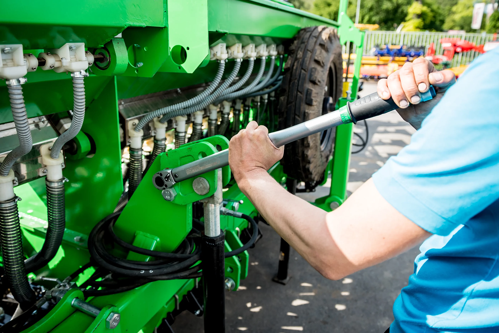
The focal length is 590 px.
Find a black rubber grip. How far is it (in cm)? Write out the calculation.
Pixel: (369, 107)
Edges: (349, 111), (394, 102)
Apparent size = sqrt((394 - 349)^2 + (111 - 102)^2) = 46 px
Real size: about 10.4 cm
Depth = focal length * real size / apparent size = 590 * 10.4 / 46 = 133.4 cm
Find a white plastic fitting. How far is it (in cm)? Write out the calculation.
Pixel: (66, 58)
Edges: (38, 57), (86, 56)
Apparent size = sqrt((86 - 38)^2 + (57 - 56)^2) = 48 px
Real size: about 11.2 cm
Depth = focal length * real size / apparent size = 590 * 11.2 / 48 = 137.7 cm
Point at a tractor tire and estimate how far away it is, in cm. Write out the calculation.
Pixel: (308, 99)
Edges: (306, 189), (317, 27)
Apparent size = sqrt((317 - 306)^2 + (189 - 27)^2) = 162 px
Real size: about 69.3 cm
Depth = focal length * real size / apparent size = 590 * 69.3 / 162 = 252.4 cm
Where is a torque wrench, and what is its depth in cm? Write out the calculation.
Pixel: (288, 135)
Edges: (154, 183), (431, 87)
Apparent size = sqrt((431 - 154)^2 + (183 - 87)^2) = 293 px
Real size: about 67.7 cm
Depth = focal length * real size / apparent size = 590 * 67.7 / 293 = 136.3 cm
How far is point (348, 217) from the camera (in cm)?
108.6
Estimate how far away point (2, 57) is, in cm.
124.5
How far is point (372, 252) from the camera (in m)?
1.077
